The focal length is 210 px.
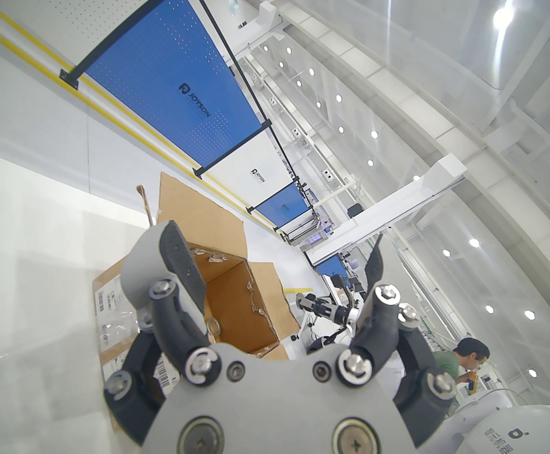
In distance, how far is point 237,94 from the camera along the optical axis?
2.019 m

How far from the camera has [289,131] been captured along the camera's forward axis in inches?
260.00

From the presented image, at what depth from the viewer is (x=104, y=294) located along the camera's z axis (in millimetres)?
324

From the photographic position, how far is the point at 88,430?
0.231 m

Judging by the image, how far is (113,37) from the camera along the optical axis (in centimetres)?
133.4

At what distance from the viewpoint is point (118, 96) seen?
1.645 metres

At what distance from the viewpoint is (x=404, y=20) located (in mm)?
4042

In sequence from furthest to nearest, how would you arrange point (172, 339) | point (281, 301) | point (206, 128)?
point (206, 128)
point (281, 301)
point (172, 339)

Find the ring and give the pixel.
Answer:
(212, 327)

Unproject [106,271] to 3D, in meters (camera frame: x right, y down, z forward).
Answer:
(-0.299, 0.076, 0.343)

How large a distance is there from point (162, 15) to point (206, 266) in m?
1.946

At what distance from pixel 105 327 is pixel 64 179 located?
1.233 m

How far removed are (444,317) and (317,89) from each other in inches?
317.34

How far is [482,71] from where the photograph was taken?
345.9 cm

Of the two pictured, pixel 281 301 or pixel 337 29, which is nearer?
pixel 281 301

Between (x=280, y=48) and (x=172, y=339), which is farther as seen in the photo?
(x=280, y=48)

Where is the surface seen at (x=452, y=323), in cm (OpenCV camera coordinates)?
(498.1, 275.1, 557.5)

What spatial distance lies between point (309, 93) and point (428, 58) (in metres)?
3.649
